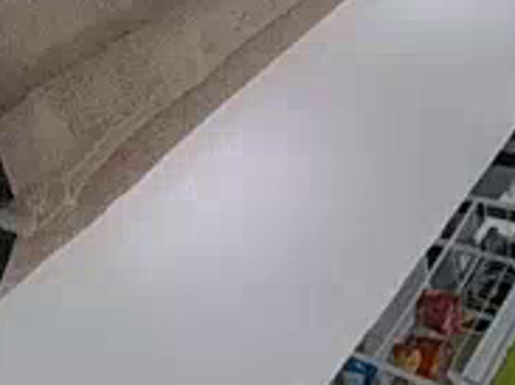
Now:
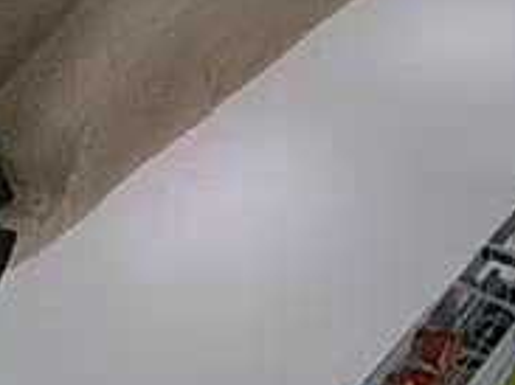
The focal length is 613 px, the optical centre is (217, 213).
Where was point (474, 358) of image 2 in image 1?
[480, 319]
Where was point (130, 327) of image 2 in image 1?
[28, 320]
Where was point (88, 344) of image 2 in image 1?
out of view
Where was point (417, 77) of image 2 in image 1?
out of view
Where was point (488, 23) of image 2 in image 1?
out of view
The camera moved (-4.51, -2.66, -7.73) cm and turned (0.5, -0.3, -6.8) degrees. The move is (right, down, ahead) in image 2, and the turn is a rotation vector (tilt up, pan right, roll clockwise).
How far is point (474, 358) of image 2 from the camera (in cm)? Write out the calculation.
In image 1: (480, 319)
Lens distortion: small
Without the rotation = (480, 319) rotated by (-0.5, 0.3, 6.8) degrees = (469, 355)
Disparity in x = 469 - 474 = -5 px, too small to triangulate
Estimated depth ≈ 232.8 cm
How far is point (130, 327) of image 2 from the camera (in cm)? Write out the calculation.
In image 1: (28, 320)
Lens distortion: small
Without the rotation = (28, 320) rotated by (-0.5, 0.3, 6.8) degrees = (20, 302)
Disparity in x = 20 - 130 = -110 px
Pixels from centre = 20 - 217 = -197 px
Depth = (focal length * move right - pixels from centre * move ahead) / disparity = (613 * (-4.51) - (-197) * (-7.73)) / (-110) = (-2764.63 - 1522.81) / (-110) = -4287.44 / (-110) = 39.0 cm
